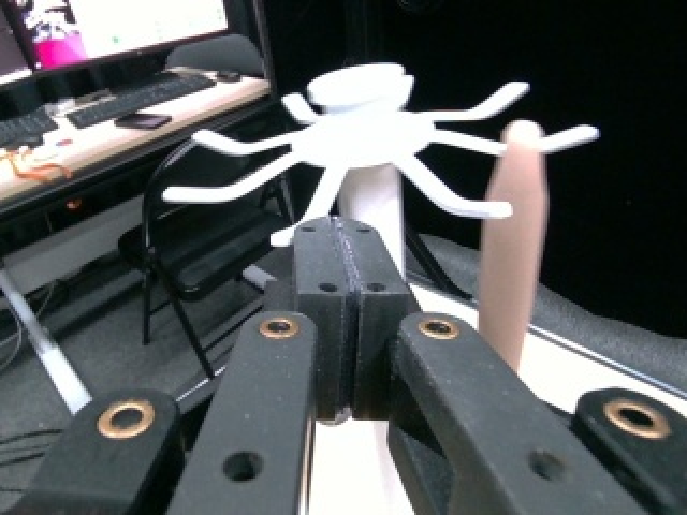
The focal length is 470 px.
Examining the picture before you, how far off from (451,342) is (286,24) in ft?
4.38

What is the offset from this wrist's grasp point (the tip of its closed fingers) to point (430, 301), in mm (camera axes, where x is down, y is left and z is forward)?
(63, -127, 589)

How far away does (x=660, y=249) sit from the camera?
121.4 cm

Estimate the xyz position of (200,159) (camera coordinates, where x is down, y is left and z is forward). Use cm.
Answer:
(-21.7, 31.9, 101.3)

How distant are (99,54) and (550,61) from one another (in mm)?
1257

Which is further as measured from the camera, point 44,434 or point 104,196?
point 104,196

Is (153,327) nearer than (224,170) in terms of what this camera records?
No

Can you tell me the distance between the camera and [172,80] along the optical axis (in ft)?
5.00

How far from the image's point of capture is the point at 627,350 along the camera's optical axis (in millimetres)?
1340

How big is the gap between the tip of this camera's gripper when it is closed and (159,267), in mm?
1121

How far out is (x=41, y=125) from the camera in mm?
1231

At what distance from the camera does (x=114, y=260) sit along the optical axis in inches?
79.16

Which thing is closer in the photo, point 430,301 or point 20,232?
point 430,301

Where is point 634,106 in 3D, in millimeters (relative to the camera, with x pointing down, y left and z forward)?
(-334, -639, 1087)

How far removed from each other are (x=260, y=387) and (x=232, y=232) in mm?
1281

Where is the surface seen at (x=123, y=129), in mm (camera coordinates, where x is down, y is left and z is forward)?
(-333, 573, 1163)

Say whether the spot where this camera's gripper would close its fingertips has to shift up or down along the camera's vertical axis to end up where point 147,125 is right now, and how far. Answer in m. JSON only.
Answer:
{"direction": "up", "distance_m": 0.343}

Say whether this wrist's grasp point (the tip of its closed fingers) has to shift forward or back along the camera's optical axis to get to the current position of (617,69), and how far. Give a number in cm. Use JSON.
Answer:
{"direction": "forward", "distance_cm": 95.8}

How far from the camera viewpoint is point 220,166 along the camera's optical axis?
1103 millimetres

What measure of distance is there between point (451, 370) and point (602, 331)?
5.030ft

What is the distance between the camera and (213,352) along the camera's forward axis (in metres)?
1.49

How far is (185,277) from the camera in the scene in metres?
1.17

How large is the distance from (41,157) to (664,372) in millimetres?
1645

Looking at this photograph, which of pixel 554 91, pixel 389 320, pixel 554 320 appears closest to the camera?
pixel 389 320

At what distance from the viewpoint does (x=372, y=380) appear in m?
0.09

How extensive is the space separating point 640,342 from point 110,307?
1.77 metres

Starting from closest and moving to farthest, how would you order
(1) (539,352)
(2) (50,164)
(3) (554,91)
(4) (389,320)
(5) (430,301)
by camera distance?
(4) (389,320) < (1) (539,352) < (5) (430,301) < (2) (50,164) < (3) (554,91)
